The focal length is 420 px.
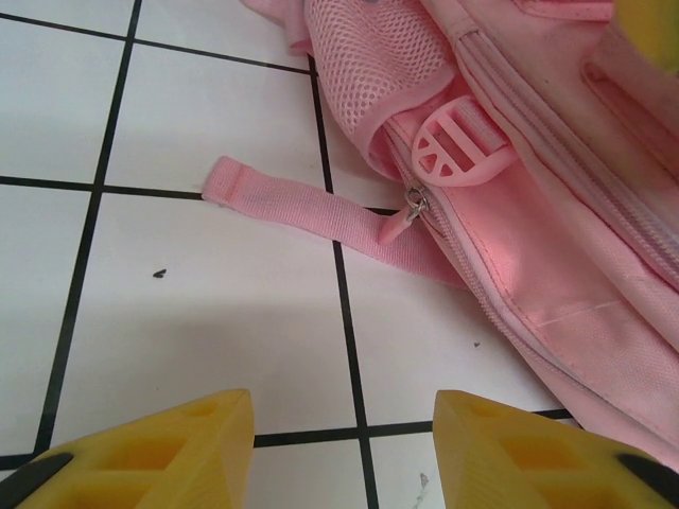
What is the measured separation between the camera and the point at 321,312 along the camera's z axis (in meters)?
0.17

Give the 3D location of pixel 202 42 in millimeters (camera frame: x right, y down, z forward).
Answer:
(-76, -120, 234)

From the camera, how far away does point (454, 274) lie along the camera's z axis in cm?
19.7

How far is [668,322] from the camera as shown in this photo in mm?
122

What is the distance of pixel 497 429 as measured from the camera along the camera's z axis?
0.236ft

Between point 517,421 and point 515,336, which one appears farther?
point 515,336

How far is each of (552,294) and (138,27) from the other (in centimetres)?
24.2

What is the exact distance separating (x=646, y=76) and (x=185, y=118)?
0.612 feet

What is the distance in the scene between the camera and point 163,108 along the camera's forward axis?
0.20m

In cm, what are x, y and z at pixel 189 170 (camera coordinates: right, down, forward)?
(-6.6, -3.9, 18.6)

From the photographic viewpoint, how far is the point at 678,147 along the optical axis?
5.16 inches

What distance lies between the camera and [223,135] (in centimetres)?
20.3

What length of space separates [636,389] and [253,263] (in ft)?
0.47

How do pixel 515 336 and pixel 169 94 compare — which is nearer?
pixel 515 336

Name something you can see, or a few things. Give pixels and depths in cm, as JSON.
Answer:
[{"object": "backpack", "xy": [552, 212], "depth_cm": 14.1}, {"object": "loose pink strap", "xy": [288, 203], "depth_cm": 19.1}, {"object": "pink buckle", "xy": [456, 148], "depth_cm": 15.5}]

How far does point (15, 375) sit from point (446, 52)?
0.19 meters

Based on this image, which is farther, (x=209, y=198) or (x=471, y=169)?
(x=209, y=198)

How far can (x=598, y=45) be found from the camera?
151 mm
